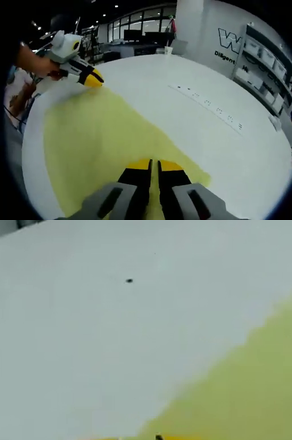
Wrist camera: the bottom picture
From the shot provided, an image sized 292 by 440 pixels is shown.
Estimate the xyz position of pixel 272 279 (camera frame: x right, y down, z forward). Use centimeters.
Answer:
(18.2, -7.1, 30.9)

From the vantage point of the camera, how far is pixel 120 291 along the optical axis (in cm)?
30.2

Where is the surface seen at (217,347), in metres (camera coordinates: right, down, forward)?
(0.066, 0.016, 0.215)

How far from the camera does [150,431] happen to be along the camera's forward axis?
15.3 cm

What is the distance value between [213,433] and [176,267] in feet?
0.844

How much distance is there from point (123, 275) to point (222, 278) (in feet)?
0.454

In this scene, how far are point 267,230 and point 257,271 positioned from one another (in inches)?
10.13

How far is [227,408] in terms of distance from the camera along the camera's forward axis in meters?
0.161

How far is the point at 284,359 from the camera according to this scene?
0.190 metres

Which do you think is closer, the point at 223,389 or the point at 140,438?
the point at 140,438

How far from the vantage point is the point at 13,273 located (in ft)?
1.277

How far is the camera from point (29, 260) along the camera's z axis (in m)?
0.426

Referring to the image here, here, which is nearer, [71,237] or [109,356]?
[109,356]

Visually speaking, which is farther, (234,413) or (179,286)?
(179,286)

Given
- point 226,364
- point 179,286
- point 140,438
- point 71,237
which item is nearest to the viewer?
point 140,438

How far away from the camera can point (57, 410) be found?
172 mm

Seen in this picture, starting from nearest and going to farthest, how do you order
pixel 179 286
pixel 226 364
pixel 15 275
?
pixel 226 364, pixel 179 286, pixel 15 275

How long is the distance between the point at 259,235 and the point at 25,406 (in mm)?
533

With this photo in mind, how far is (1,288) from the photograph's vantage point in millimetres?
343

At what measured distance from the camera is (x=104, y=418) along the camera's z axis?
0.545ft

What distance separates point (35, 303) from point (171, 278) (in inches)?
7.27

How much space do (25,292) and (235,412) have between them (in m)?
0.314

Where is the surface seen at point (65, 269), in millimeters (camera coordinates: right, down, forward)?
(-131, -98, 370)
